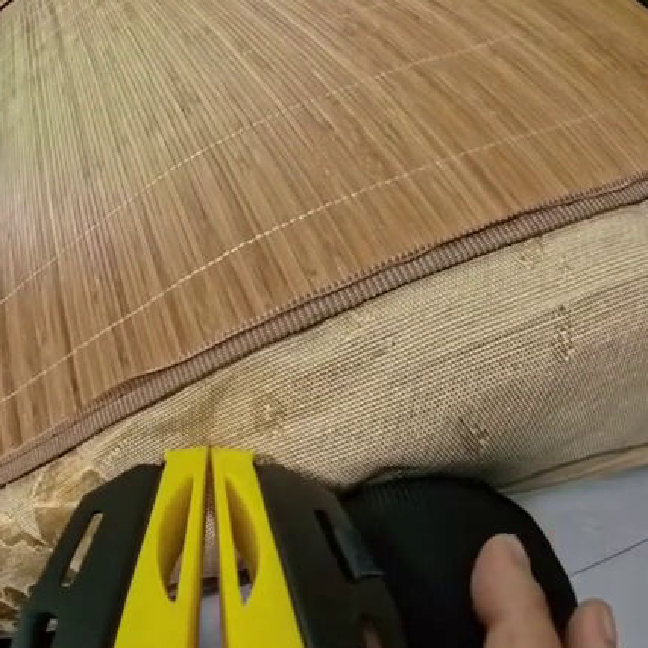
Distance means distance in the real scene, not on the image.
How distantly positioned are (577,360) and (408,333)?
0.077 metres

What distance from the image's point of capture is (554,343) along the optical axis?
17.7 cm

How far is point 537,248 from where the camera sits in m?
0.189

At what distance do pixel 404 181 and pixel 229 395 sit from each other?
0.133 m

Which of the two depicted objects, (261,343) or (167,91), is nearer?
(261,343)

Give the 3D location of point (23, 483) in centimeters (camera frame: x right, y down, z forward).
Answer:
(-17.3, 8.3, 19.0)

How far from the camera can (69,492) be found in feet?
0.596

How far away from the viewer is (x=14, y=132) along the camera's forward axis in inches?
12.47

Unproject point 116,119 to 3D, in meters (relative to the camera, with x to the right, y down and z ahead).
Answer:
(-0.137, -0.161, 0.281)

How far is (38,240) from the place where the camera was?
0.832 feet

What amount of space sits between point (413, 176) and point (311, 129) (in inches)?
2.49

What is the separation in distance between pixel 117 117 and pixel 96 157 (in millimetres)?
37

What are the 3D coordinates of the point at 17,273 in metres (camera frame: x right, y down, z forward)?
(-0.203, -0.050, 0.248)

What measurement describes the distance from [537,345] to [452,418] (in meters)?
0.049

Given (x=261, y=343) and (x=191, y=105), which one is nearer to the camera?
(x=261, y=343)

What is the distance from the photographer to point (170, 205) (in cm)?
23.5

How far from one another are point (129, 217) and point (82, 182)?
6.4 cm

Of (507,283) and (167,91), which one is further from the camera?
(167,91)

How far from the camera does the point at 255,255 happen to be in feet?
0.690

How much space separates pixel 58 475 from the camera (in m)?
0.188

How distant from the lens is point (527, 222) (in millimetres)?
191
